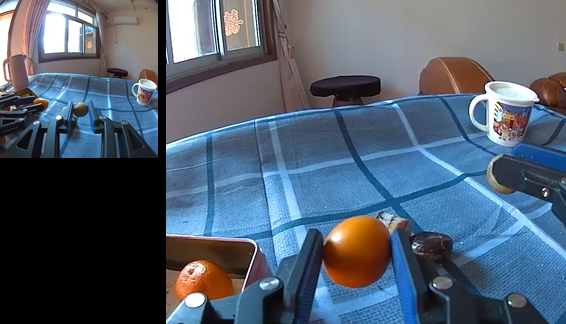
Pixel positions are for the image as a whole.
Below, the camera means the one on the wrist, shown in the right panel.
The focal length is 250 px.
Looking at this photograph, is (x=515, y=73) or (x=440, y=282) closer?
(x=440, y=282)

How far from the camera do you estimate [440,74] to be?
1436 millimetres

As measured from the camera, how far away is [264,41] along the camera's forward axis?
6.423 feet

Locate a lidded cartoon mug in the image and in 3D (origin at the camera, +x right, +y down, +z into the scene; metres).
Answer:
[506,117], at (0.238, -0.077, 0.376)

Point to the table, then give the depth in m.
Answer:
(323, 158), 0.348 m

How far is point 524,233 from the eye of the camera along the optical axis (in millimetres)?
209

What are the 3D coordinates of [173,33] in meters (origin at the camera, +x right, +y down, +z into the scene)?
(-1.110, -0.776, 1.004)

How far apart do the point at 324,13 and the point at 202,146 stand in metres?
2.355

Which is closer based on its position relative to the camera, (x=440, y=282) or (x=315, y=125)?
(x=440, y=282)

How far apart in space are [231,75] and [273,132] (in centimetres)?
151.8

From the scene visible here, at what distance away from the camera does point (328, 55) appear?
236.2 centimetres

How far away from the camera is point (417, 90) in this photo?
244.3cm

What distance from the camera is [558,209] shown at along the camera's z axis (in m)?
0.096

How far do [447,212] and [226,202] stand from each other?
0.260 meters

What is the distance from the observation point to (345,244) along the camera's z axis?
112 millimetres

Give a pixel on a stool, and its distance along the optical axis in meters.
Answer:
(345,87), 1.941 meters

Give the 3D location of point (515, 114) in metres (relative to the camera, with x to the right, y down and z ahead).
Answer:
(0.251, -0.082, 0.364)

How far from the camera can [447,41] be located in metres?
2.167

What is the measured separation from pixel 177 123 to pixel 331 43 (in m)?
1.717

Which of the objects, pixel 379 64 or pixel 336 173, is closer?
pixel 336 173

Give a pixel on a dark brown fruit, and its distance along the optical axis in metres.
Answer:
[430, 246], 0.178 metres
